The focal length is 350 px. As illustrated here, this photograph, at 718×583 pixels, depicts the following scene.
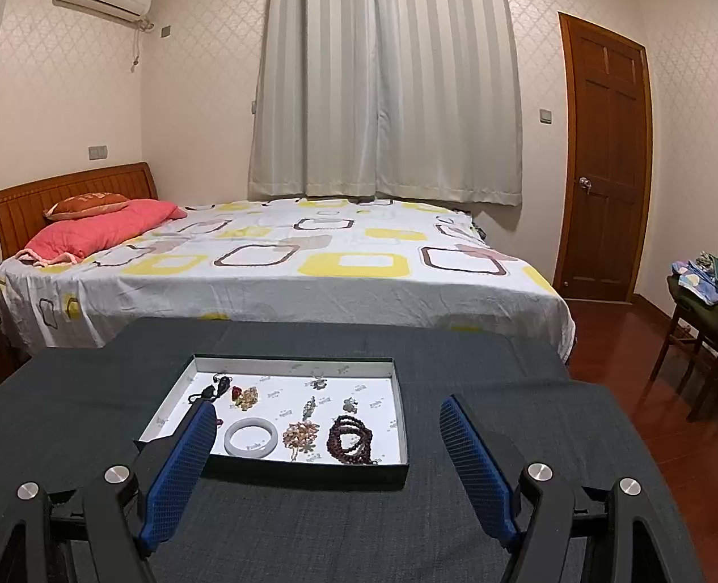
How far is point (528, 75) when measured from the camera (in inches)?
66.16

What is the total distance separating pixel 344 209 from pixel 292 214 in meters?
0.275

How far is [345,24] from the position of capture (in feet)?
5.354

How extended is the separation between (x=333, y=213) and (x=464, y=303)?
103.8 cm

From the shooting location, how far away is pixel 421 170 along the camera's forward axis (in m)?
1.905

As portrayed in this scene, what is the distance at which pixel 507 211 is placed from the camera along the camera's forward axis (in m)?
2.018

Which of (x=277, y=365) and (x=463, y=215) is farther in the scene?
(x=463, y=215)

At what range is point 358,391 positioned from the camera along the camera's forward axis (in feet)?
1.615

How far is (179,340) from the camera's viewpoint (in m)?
0.649

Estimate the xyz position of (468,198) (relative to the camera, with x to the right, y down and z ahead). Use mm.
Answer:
(653, -551, 1938)

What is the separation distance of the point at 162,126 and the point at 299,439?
95.69 inches

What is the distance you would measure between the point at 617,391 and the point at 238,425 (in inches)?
63.46

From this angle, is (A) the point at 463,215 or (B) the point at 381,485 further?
(A) the point at 463,215

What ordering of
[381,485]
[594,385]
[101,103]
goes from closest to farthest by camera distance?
[381,485], [594,385], [101,103]

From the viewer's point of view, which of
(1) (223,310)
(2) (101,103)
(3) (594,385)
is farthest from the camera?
(2) (101,103)

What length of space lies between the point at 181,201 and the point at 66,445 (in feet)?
7.170

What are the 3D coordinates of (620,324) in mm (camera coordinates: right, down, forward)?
(1761, 187, 1831)

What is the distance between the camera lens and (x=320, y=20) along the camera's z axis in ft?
5.257

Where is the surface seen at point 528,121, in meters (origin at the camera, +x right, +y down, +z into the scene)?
(1.070, -1.065, 1.797)

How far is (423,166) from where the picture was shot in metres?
1.896

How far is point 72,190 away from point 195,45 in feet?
4.175

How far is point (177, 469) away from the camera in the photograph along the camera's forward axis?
2.98 inches
